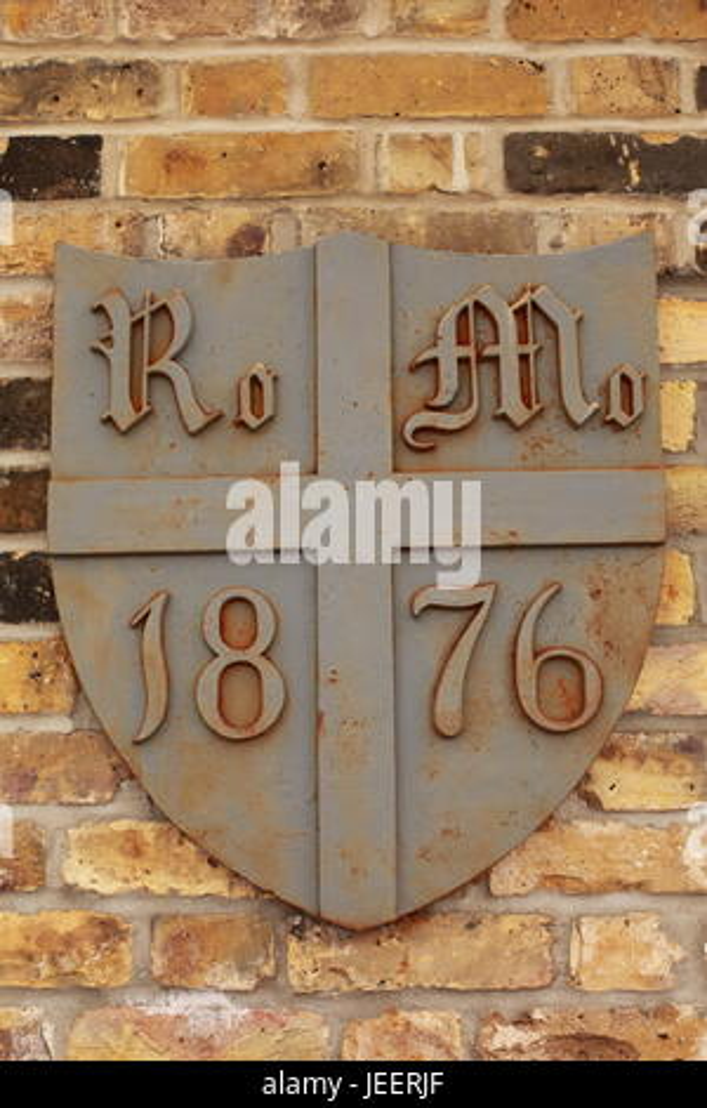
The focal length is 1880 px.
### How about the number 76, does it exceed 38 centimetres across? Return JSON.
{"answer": false}

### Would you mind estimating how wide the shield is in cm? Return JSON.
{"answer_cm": 50}

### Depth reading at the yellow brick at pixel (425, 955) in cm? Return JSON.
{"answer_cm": 155}

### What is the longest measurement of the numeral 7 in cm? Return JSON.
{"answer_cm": 12}

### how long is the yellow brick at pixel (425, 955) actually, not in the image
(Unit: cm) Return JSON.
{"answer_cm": 22}

